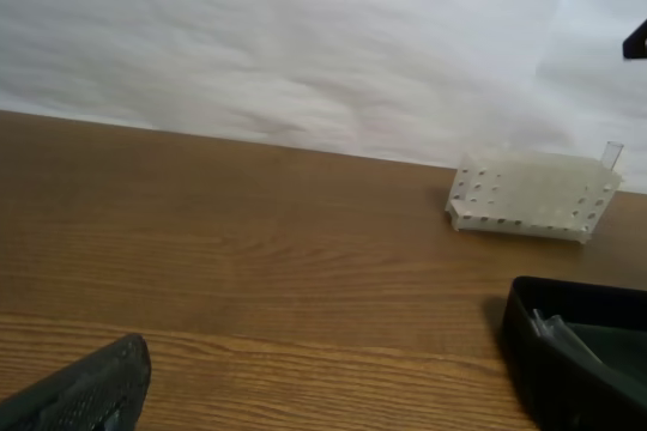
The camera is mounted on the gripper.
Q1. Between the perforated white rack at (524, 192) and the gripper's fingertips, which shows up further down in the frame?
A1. the gripper's fingertips

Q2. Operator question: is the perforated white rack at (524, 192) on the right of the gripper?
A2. yes

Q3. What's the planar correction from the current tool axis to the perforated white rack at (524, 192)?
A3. 7.9 in right and 4.2 in down

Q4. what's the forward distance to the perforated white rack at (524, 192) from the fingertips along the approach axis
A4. 14.5 in

